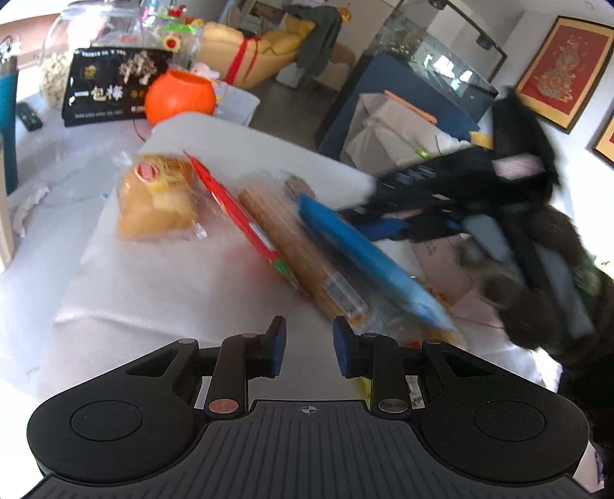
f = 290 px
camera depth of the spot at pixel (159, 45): 44 cm
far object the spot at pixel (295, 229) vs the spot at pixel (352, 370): the spot at pixel (295, 229)
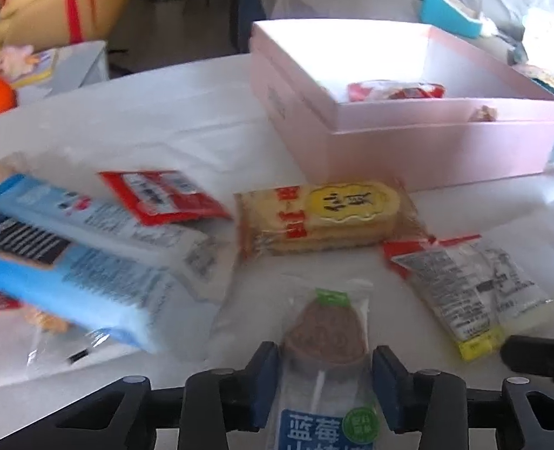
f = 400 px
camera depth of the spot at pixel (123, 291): 15 cm
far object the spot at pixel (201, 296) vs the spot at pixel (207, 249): the spot at pixel (207, 249)
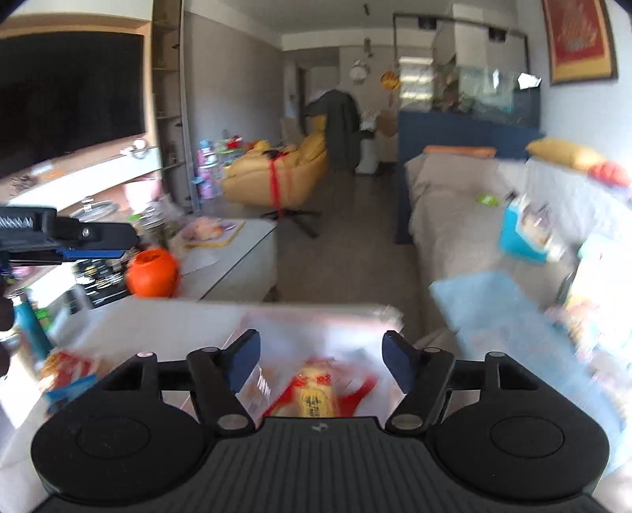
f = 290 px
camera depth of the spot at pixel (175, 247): 88 cm
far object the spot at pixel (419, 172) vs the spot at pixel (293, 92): the spot at pixel (293, 92)
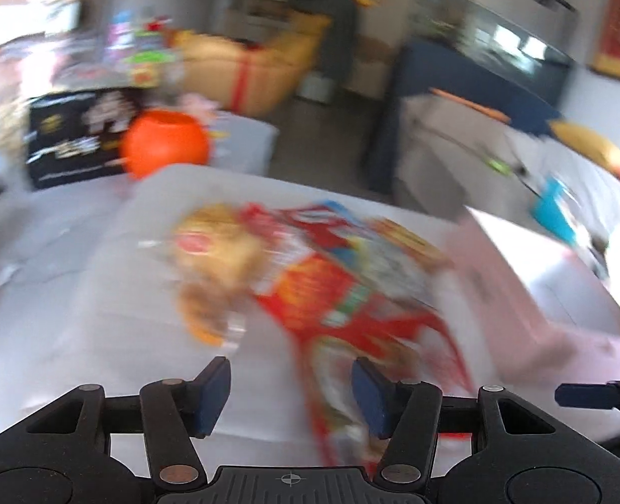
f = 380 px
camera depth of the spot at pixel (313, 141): 262 cm
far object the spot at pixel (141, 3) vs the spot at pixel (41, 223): the spot at pixel (141, 3)
